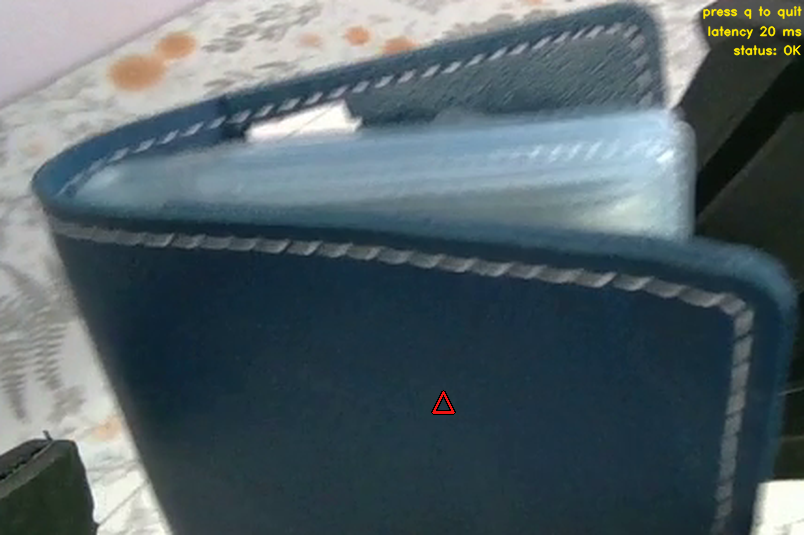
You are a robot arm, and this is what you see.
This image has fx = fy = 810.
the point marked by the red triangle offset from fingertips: Left: 0.1 inches, up: 0.7 inches, back: 0.3 inches
